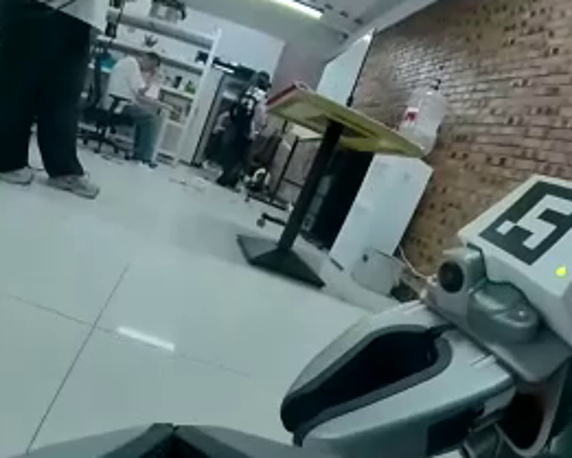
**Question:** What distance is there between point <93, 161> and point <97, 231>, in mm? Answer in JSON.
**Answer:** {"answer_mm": 1705}

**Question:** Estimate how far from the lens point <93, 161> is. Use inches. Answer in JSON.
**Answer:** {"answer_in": 93.3}

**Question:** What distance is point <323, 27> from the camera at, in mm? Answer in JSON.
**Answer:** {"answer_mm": 4685}

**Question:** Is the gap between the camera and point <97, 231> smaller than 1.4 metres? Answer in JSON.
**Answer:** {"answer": true}

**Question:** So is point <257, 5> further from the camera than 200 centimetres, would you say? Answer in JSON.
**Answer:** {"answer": true}

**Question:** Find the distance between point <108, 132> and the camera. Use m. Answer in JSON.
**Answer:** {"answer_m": 3.349}

